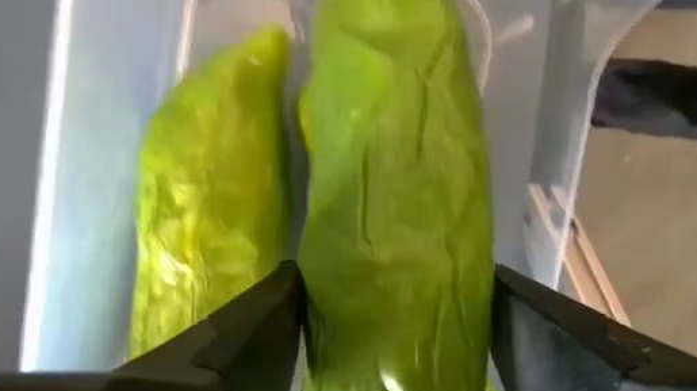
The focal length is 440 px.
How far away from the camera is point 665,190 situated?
4.112ft

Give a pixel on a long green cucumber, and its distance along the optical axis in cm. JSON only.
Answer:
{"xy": [398, 160], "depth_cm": 9.1}

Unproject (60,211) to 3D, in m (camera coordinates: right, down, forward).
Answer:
(-0.105, 0.006, 0.159)

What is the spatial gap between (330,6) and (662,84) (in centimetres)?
99.2

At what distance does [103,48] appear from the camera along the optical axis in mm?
159

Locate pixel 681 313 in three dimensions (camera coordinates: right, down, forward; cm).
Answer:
(104.2, 36.9, 133.8)

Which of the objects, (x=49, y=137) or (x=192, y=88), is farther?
(x=49, y=137)

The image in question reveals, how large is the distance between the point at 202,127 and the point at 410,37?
0.07m

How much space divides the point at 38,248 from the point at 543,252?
220 millimetres

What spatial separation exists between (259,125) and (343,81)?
0.04m

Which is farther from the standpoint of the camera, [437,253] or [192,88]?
[192,88]

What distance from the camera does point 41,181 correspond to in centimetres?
16.1

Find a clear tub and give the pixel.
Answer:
(566, 118)

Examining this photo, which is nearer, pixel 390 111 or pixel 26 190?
pixel 390 111

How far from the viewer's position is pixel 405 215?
0.293ft

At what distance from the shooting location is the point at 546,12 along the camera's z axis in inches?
7.95

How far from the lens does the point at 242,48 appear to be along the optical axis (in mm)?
138

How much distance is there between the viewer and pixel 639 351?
0.204 ft

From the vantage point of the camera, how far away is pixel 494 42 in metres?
0.20
